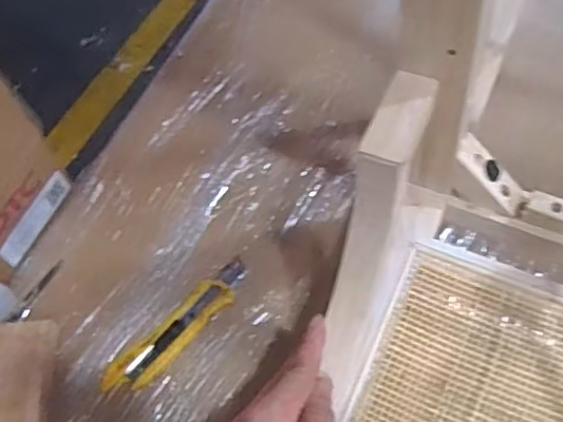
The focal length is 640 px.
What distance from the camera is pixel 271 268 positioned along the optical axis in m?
0.61

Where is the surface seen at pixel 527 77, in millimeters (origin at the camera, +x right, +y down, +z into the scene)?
(274, -149, 704)

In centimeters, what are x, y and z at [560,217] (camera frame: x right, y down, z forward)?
(22.0, 0.5, 49.7)

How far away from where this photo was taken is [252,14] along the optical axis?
78.2cm

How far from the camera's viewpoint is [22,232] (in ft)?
2.10

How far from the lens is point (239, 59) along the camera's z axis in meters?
0.76

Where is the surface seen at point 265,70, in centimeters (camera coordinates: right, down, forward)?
(-1.9, -16.7, 75.6)

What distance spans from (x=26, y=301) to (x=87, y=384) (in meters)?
0.11

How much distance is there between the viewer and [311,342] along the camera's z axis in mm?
469

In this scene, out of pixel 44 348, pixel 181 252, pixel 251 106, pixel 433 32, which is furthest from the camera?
pixel 251 106

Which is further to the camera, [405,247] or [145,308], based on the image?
[145,308]

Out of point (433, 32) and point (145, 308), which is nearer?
point (433, 32)

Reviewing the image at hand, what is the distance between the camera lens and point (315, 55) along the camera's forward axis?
30.08 inches

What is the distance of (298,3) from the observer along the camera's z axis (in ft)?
2.60

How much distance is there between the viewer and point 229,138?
27.04 inches

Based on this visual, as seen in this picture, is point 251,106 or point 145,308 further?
point 251,106

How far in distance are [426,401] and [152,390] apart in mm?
235

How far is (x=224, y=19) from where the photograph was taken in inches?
30.51

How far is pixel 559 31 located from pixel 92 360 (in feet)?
2.02

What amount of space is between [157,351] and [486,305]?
0.28 m

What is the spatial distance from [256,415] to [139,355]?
0.552 feet

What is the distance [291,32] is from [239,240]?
0.960ft

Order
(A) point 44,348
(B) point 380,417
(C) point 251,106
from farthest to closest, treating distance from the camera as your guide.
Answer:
(C) point 251,106 → (A) point 44,348 → (B) point 380,417
